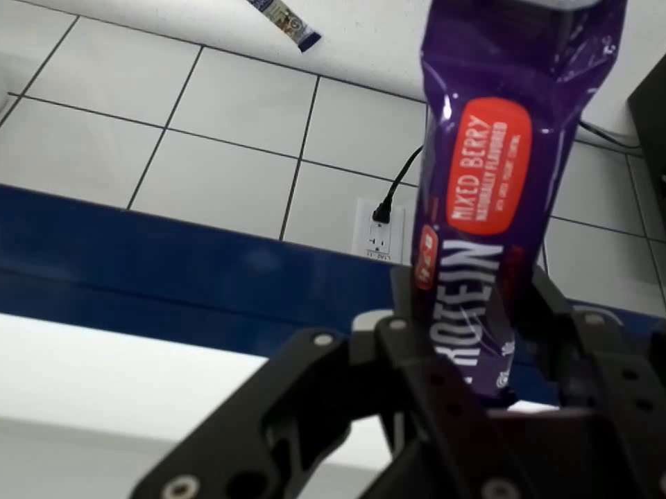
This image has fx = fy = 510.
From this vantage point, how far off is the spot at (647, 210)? about 872 mm
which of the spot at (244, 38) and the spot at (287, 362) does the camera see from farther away the spot at (244, 38)
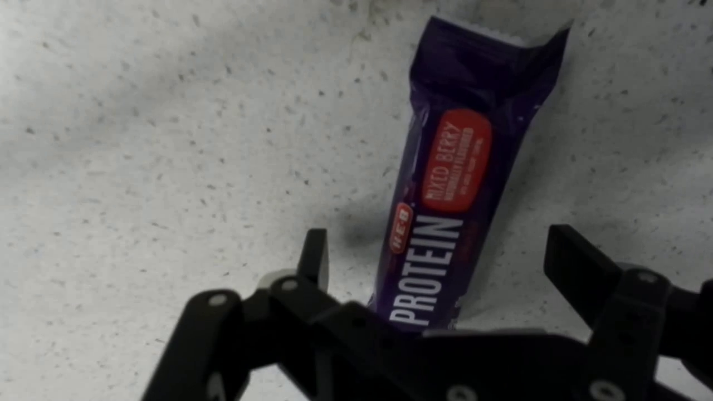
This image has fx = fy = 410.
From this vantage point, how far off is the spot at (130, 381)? about 213 mm
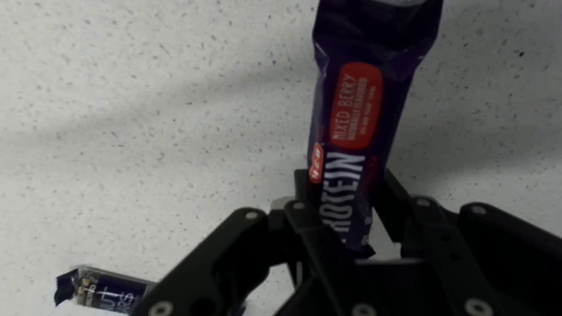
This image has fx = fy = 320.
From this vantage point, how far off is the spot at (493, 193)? about 241 mm
